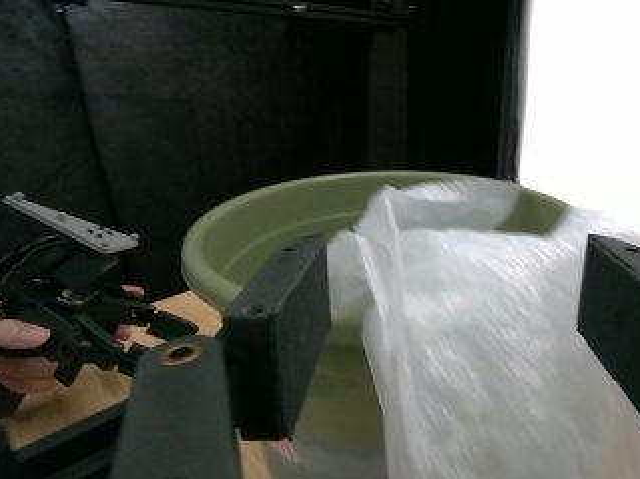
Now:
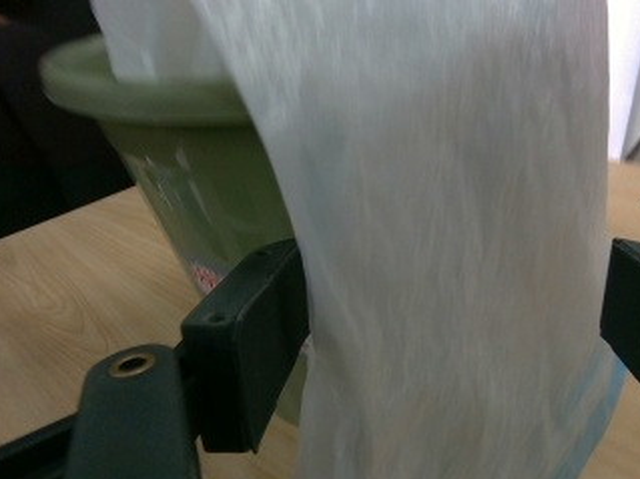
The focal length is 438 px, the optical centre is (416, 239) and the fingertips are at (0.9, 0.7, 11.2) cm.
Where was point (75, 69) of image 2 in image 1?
[198, 254]
